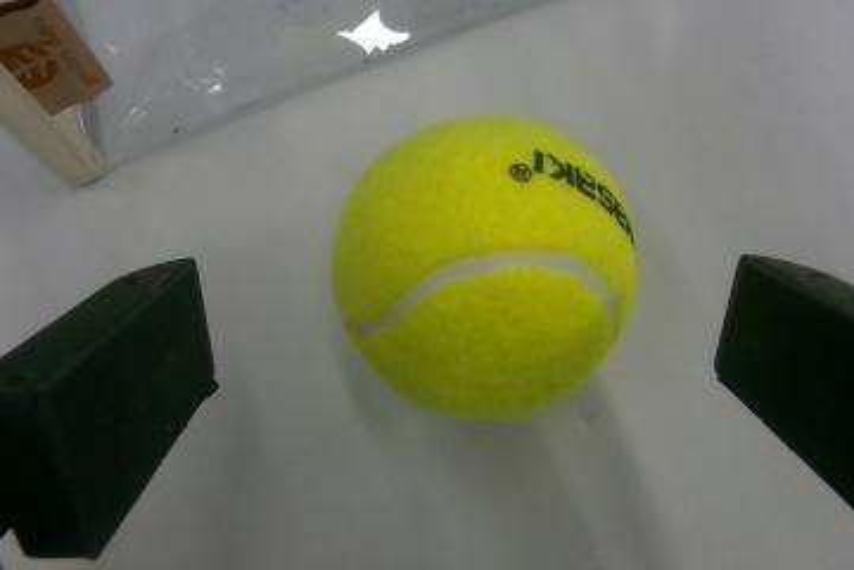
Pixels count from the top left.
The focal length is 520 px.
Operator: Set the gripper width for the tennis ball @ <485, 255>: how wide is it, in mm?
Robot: roughly 59 millimeters
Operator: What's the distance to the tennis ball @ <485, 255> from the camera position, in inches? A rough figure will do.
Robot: Depth: 3 inches.
